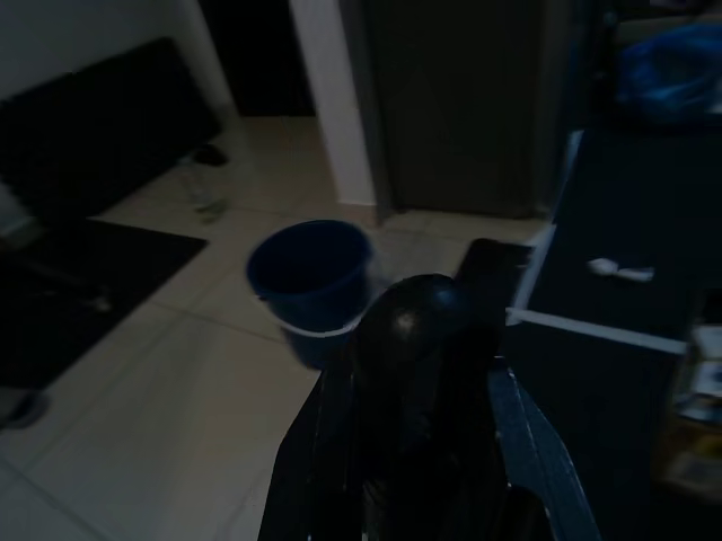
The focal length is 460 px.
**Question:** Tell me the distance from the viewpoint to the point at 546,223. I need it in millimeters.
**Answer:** 1220 mm

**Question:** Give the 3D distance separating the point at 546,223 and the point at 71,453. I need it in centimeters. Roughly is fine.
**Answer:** 124 cm

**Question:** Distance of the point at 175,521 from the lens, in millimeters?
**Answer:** 795 mm

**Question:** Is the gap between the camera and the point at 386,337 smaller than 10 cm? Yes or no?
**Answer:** yes

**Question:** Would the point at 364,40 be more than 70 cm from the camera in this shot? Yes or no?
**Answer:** yes

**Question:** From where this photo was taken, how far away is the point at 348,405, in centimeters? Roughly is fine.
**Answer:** 7 cm

